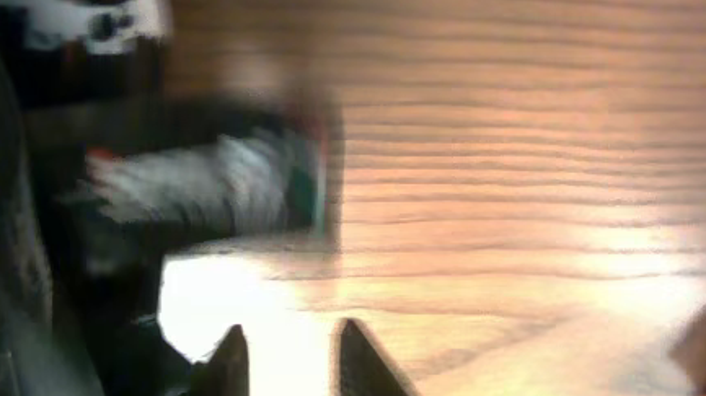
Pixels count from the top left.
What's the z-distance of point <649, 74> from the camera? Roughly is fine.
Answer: Roughly 0.15 meters.
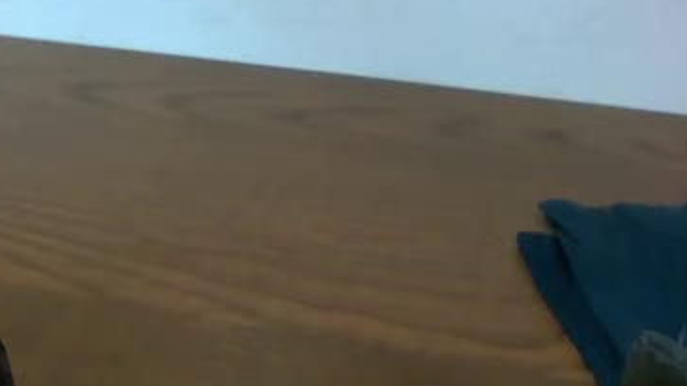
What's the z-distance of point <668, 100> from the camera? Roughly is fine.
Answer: Roughly 0.57 meters.
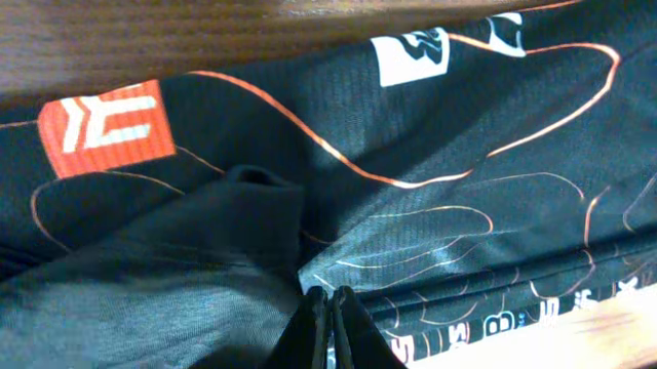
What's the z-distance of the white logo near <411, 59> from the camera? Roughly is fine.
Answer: Roughly 0.08 meters.
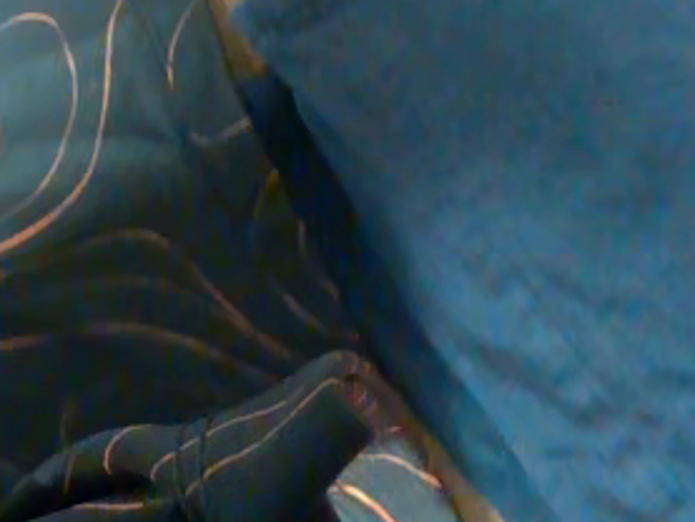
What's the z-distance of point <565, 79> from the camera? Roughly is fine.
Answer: Roughly 0.21 meters.
